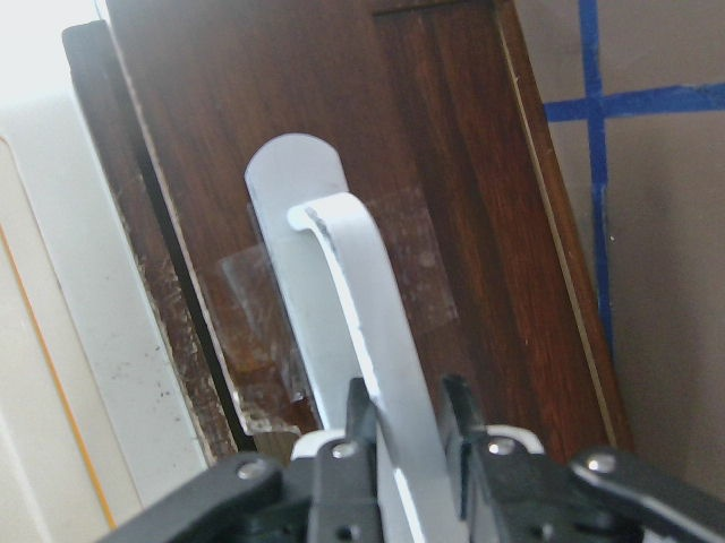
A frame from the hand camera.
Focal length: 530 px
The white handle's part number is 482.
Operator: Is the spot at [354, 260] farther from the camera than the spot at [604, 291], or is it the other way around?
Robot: the spot at [604, 291]
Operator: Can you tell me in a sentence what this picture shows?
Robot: A black gripper is positioned around a white handle attached to a dark brown wooden panel.
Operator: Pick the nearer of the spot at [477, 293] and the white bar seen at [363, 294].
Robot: the white bar seen at [363, 294]
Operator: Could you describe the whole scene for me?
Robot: A dark brown wooden panel fills the middle of the view, with a white handle and clear tape on it. Black gripper fingers reach in from the bottom edge on both sides of the handle. There is a pale surface on the left, and blue tape crosses a brownish surface on the right.
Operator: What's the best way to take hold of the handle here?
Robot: Close the fingers around the raised bar from both sides and pull gently, since it may only be held on with tape.
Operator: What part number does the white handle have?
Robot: Part number 482.
